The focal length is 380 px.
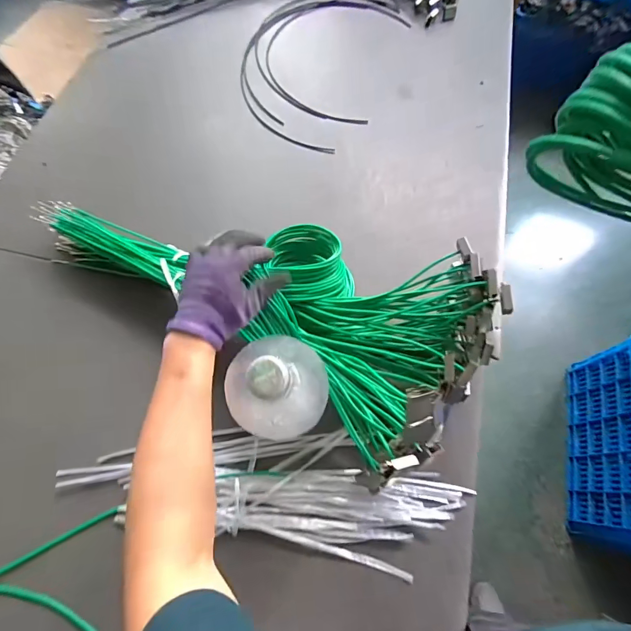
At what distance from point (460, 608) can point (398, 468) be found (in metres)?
0.26

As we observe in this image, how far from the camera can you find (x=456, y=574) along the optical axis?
51.0 cm

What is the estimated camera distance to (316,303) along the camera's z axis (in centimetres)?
54.4

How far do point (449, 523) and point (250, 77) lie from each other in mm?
968

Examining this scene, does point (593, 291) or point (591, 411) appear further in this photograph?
point (593, 291)

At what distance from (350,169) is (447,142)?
0.721 ft

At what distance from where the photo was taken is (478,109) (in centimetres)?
85.1

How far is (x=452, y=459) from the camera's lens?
55.3 centimetres

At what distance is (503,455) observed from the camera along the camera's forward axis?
1.28 meters

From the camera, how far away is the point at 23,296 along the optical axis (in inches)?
28.96

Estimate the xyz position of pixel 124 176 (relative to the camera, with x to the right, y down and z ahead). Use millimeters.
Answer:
(-470, -341, 943)

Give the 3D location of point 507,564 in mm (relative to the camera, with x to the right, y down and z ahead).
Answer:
(587, 761, 1169)

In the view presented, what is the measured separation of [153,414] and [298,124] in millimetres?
700

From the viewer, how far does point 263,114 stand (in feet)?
2.82

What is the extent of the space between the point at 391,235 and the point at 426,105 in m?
0.35

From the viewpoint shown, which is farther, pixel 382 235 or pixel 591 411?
pixel 591 411

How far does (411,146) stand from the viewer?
81.9cm

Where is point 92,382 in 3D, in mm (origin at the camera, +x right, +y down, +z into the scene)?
(-470, 142, 807)

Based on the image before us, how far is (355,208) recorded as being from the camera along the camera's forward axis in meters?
0.77

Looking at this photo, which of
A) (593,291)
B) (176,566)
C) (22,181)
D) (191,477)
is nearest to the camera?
(176,566)

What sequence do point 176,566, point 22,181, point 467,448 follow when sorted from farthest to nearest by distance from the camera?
point 22,181, point 467,448, point 176,566

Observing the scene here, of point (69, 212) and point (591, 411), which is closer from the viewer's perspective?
point (69, 212)

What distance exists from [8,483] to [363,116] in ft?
3.20
